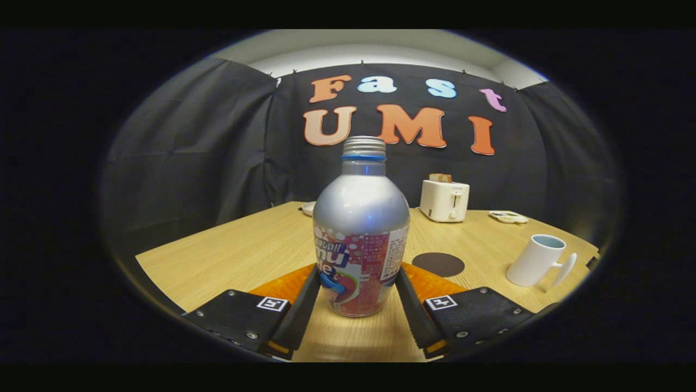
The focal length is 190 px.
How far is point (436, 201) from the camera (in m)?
0.491
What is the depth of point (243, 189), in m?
0.784
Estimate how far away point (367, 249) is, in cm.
9.9
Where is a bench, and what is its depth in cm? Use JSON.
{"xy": [228, 256], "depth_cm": 24.0}
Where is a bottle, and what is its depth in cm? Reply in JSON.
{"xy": [360, 239], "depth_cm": 9.7}
